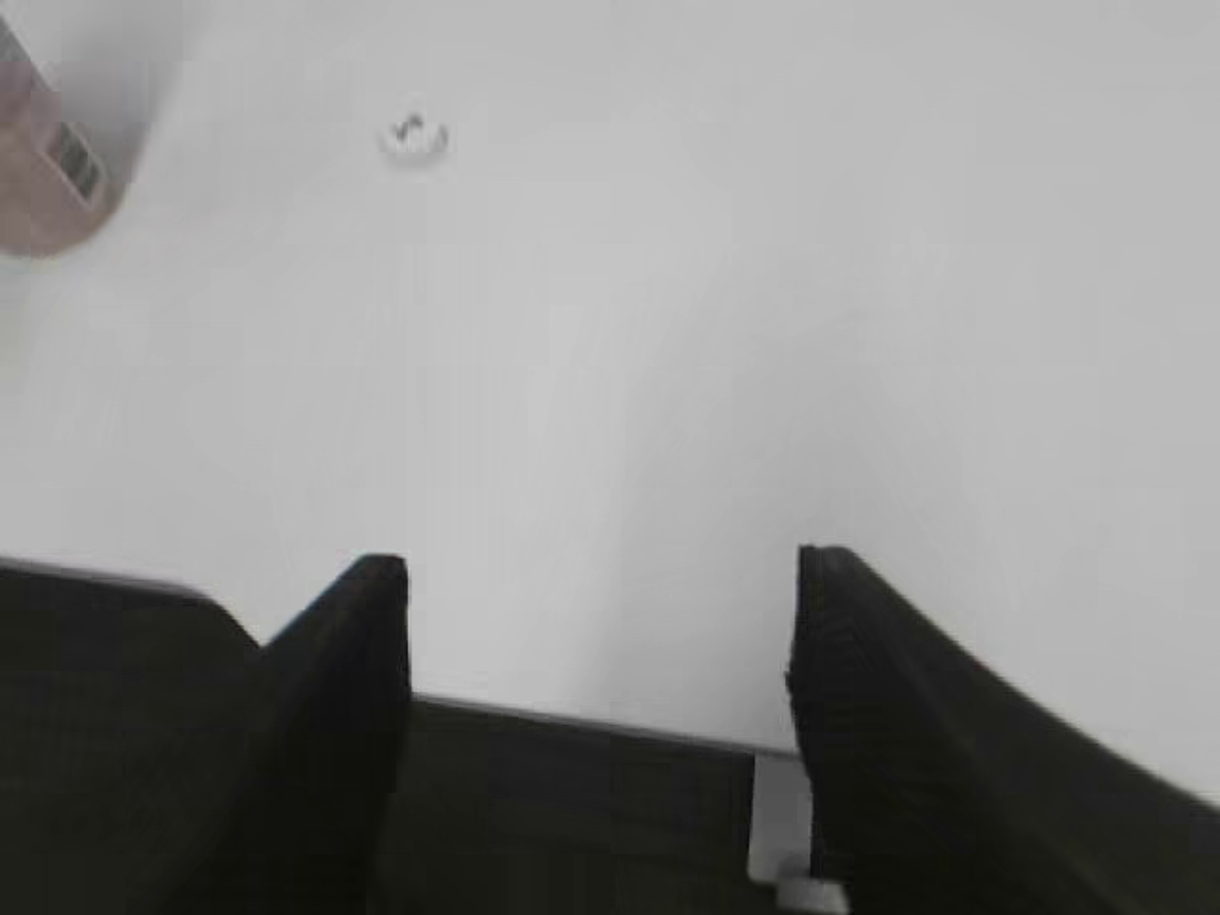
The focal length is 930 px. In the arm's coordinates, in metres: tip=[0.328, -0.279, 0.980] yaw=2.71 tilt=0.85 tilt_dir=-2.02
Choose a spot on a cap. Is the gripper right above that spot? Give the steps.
Cap: pixel (410, 136)
Spot straight below the gripper: (571, 821)
Gap right in the picture ~ -0.074 m
Gap up in the picture ~ 0.253 m
Picture right, in the arm's axes = (cos(yaw), sin(yaw)) = (cos(2.71), sin(2.71)) = (-0.908, 0.418)
Picture up, in the arm's axes = (-sin(yaw), cos(yaw)) = (-0.418, -0.908)
Move = gap right * picture right + gap up * picture up = -0.074 * (-0.908, 0.418) + 0.253 * (-0.418, -0.908) = (-0.039, -0.261) m
Target = tip + move = (0.328, -0.279) + (-0.039, -0.261) = (0.289, -0.540) m
Distance to move = sqrt((-0.039)**2 + (-0.261)**2) = 0.264 m
Lined up (within 0.02 m)? 0.264 >= 0.02, so no
